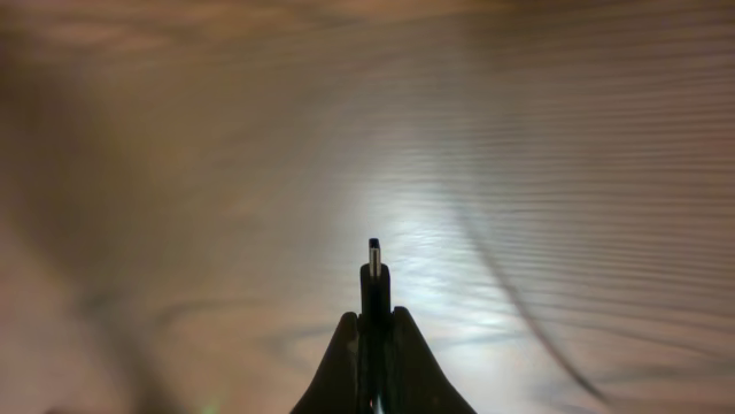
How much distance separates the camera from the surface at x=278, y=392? 12.1 inches
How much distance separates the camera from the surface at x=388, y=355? 3.3 inches
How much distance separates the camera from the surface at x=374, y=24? 7.3 inches
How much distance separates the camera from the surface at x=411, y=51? 7.3 inches
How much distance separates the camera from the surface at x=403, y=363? 2.7 inches
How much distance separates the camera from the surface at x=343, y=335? 3.2 inches
